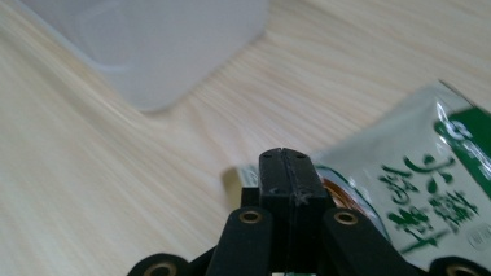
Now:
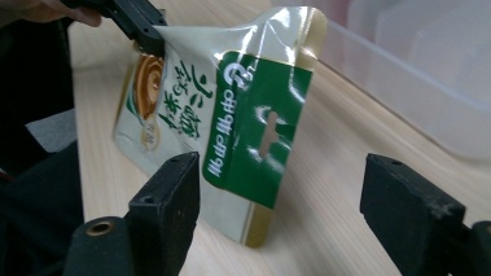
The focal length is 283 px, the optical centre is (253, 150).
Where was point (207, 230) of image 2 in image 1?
out of view
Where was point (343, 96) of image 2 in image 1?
[66, 70]
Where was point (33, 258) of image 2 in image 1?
out of view
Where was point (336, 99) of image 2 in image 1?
[58, 73]
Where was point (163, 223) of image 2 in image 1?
on the gripper
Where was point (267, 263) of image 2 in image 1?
out of view
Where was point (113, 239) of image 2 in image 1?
on the gripper
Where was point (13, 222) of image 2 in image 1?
out of view
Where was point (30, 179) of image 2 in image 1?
out of view
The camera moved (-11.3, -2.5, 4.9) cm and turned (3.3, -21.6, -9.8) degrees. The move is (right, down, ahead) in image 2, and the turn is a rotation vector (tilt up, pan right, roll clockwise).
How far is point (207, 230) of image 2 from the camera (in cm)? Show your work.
In image 1: out of view, so can't triangulate
Depth by eye ≈ 17.9 cm
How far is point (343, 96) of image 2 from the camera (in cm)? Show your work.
In image 1: (66, 70)
Lens distortion: small
With the camera's turn undone = (66, 70) rotated by (-3.3, 21.6, 9.8) degrees = (207, 80)
Disparity in x = 207 − 343 = -136 px
Pixels from centre = 207 − 253 = -46 px
Depth = (focal length × move right − pixels from centre × move ahead) ÷ disparity = (283 × (-11.3) − (-46) × 4.9) ÷ (-136) = (-3197.9 − (-225.4)) ÷ (-136) = -2972.5 ÷ (-136) = 21.9 cm
